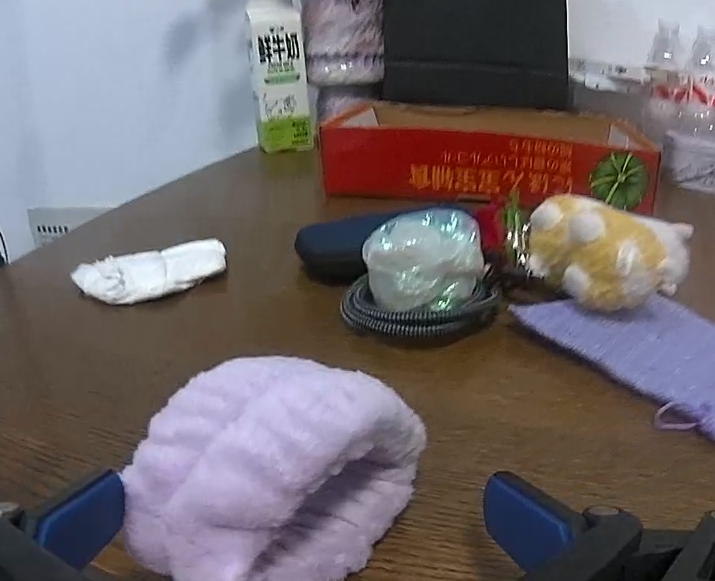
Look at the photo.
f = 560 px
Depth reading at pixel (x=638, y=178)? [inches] 19 in.
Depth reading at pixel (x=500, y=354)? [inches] 11 in.
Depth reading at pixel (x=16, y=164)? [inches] 48 in.
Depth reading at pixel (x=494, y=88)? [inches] 28 in.
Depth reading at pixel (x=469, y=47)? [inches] 28 in.
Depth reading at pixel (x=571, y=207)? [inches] 13 in.
